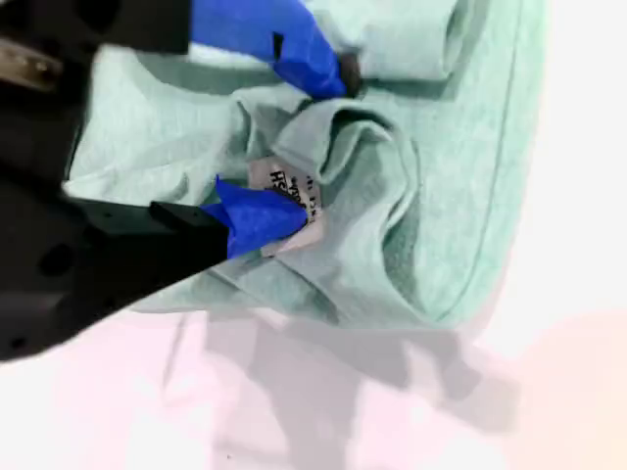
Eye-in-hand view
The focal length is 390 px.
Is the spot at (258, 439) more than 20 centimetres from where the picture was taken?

no

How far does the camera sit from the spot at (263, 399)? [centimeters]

10.4 centimetres

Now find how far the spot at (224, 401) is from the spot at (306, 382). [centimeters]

2.9 centimetres

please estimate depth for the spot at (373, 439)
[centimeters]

9.5 centimetres

